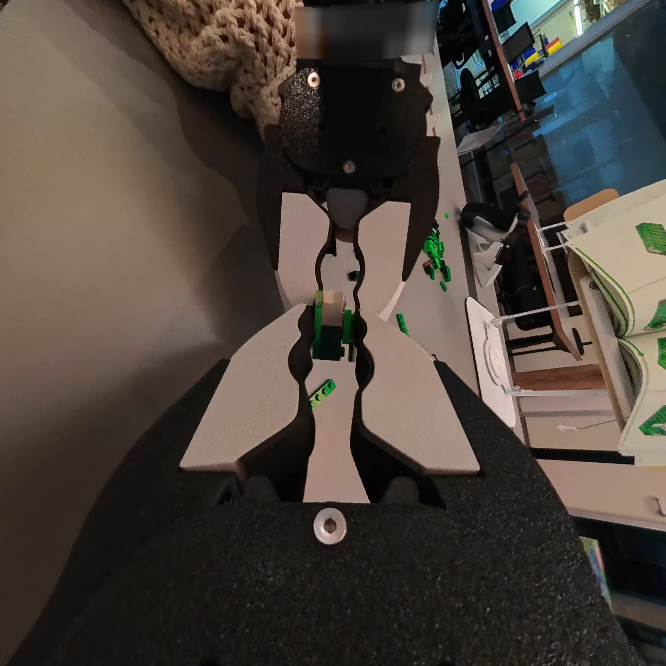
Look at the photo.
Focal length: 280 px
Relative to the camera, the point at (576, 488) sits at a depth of 112.4in.
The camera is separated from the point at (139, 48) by 6.7in.
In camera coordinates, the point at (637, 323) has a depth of 13.4in.
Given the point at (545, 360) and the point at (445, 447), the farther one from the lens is the point at (545, 360).
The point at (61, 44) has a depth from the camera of 5.5in.
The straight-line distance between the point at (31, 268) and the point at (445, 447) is 6.6in.
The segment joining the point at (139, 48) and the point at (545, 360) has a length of 154.1in.
